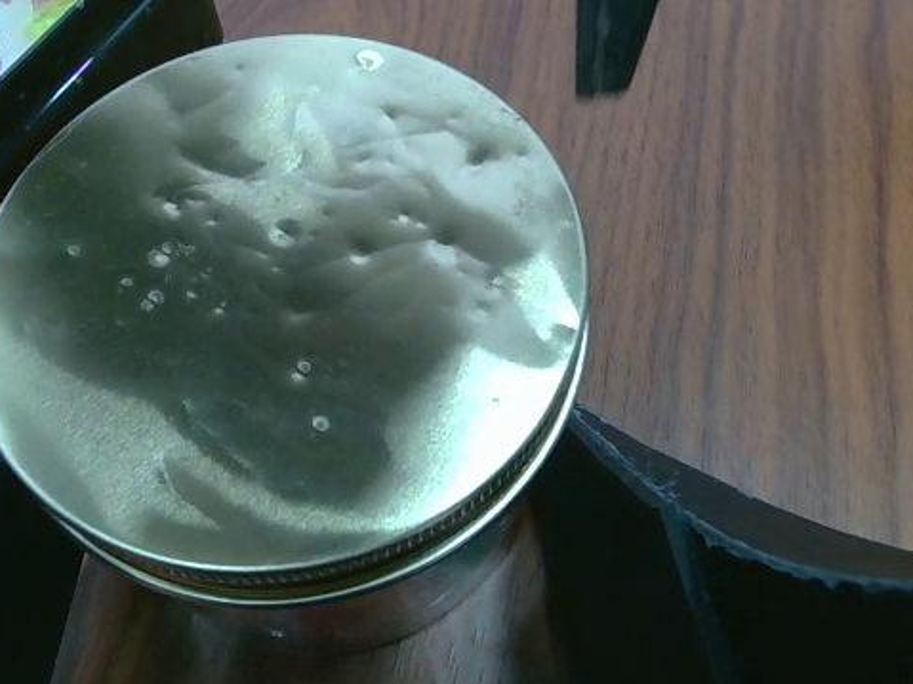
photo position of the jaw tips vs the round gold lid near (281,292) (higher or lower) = lower
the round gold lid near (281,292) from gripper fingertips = 5.9 centimetres
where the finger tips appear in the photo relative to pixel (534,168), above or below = below
